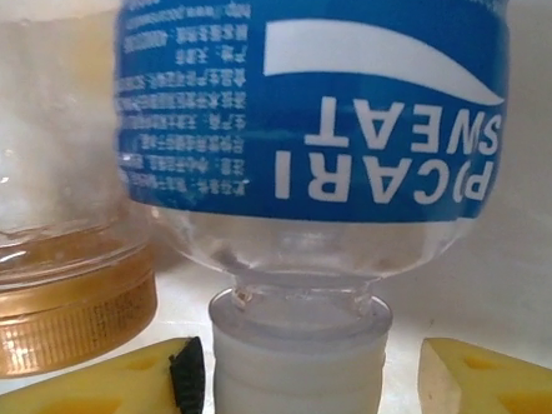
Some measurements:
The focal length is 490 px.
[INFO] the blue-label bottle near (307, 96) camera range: 5.4cm
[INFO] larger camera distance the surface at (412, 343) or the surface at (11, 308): The surface at (412, 343)
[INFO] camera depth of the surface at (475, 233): 11.2cm
